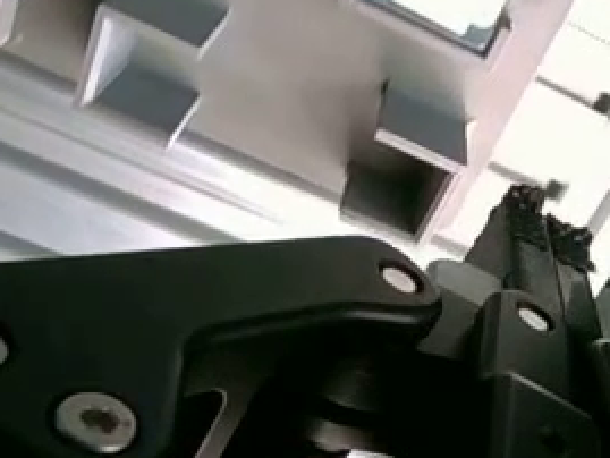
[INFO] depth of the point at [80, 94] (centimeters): 31.1
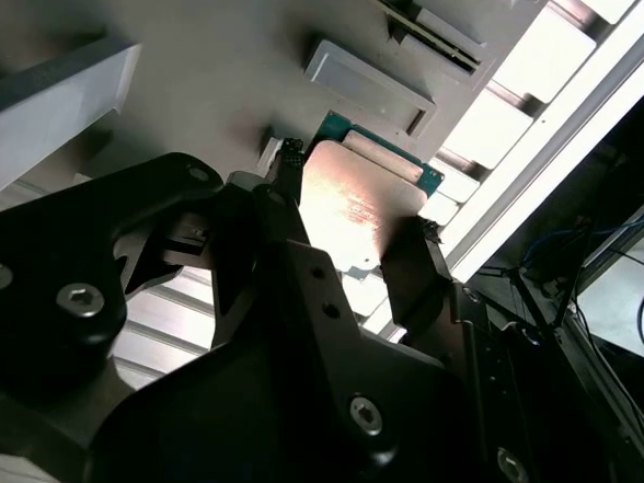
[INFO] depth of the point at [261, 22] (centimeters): 17.9
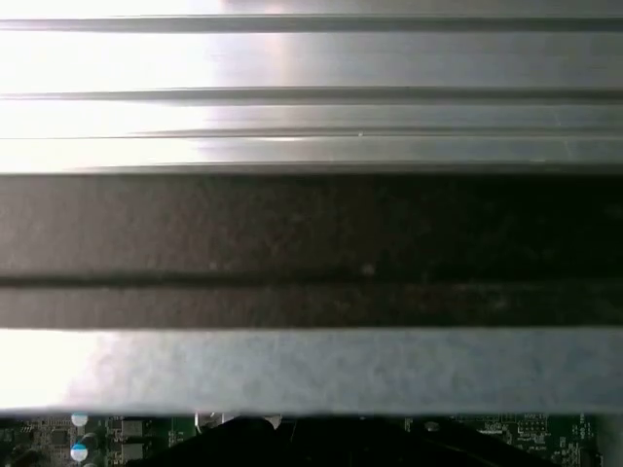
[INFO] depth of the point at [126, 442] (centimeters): 17.1
